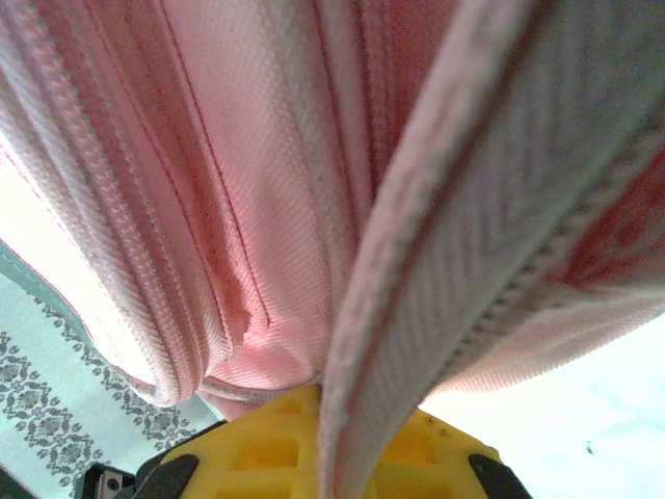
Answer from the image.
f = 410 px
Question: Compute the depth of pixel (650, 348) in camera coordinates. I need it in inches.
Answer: Approximately 5.6 inches.

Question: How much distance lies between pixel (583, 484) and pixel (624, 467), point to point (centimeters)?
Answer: About 3.2 centimeters apart.

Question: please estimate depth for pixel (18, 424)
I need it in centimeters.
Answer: About 68.1 centimeters.

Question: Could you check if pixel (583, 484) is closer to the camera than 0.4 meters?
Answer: Yes

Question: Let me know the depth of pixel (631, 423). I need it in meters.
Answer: Around 0.164 meters.

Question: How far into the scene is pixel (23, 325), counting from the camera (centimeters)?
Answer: About 74.7 centimeters.

